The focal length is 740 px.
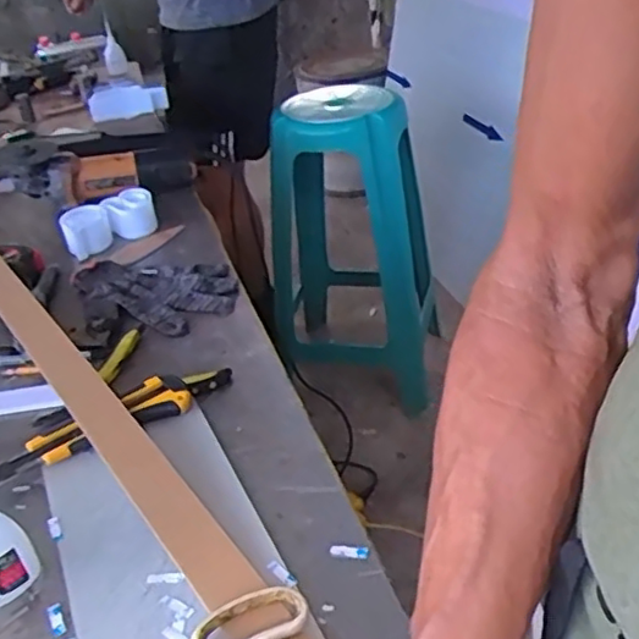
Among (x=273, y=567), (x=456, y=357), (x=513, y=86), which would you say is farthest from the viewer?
(x=513, y=86)

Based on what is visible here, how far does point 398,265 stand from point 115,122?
0.695 meters

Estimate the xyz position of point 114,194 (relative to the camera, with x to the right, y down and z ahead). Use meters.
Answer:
(-0.276, -0.167, 0.988)

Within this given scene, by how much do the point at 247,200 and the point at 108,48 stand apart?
0.467 meters

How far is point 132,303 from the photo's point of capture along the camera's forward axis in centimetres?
80.1

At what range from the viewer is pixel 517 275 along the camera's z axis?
35.7cm

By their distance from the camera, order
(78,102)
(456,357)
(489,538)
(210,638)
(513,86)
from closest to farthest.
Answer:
(489,538) < (456,357) < (210,638) < (78,102) < (513,86)

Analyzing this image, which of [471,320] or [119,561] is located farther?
[119,561]

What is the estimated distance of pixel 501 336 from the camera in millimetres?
358

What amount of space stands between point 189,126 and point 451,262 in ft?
3.838

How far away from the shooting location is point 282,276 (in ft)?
5.892

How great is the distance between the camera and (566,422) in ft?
1.135

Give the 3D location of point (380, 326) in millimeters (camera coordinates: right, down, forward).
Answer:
(180, 22, 2194)

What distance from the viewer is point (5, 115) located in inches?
55.25

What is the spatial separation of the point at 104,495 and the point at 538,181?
0.411m

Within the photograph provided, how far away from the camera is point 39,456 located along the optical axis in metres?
0.587

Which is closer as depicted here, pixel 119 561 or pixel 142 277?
pixel 119 561

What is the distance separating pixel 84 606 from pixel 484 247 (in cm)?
214.8

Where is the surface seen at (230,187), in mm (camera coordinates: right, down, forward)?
(-199, -294, 1648)

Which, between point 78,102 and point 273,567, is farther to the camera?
point 78,102

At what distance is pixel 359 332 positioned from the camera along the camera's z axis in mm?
2145

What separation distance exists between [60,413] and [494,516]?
441 mm

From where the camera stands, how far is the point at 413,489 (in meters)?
1.615
